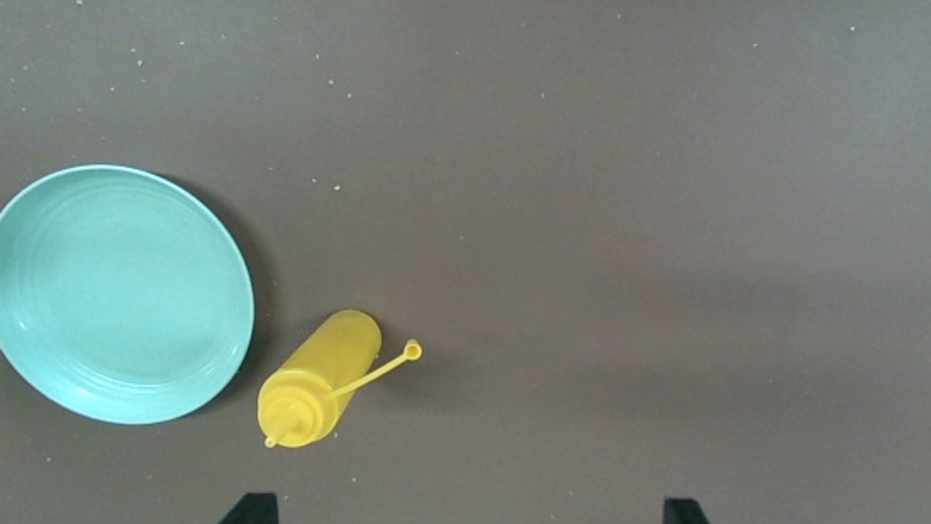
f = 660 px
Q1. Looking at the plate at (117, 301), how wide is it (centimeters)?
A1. I'd put it at 19.7 centimeters.

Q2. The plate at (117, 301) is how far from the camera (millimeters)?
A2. About 503 millimeters from the camera.

